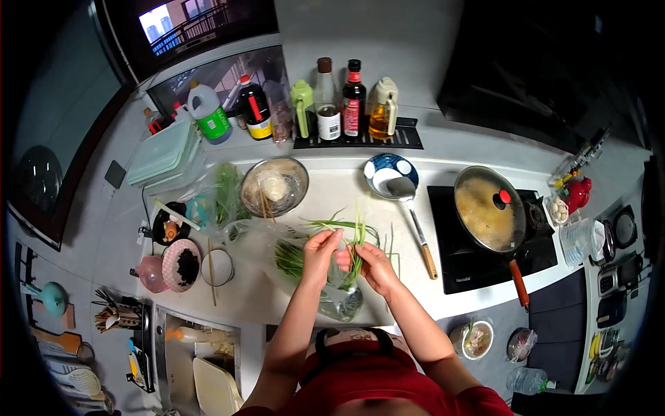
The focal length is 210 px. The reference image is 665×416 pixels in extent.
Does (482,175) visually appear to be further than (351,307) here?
Yes

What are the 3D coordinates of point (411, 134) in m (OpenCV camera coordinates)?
(0.261, -0.245, 0.637)

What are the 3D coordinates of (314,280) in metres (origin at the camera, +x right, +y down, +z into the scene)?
(-0.033, 0.128, 0.372)

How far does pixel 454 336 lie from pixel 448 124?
1293 mm

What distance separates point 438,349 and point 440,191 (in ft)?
2.095

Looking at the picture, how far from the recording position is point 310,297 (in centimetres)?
36.8

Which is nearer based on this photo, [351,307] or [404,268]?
[351,307]

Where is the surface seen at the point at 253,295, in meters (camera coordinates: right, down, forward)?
(-0.264, 0.287, 0.638)

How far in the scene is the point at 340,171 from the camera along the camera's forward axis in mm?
846

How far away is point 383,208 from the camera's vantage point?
785 millimetres

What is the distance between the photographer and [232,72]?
570.4 cm

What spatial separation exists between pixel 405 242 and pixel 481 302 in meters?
0.375

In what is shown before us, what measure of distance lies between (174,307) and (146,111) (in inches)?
33.16

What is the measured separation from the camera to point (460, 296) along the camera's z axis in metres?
0.604

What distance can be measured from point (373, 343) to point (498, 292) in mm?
547

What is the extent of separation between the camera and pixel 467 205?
2.100 ft

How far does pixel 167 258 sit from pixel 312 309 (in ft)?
2.124

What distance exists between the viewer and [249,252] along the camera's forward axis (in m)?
0.651

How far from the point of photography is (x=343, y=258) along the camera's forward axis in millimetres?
426

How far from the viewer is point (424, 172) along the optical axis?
0.867m
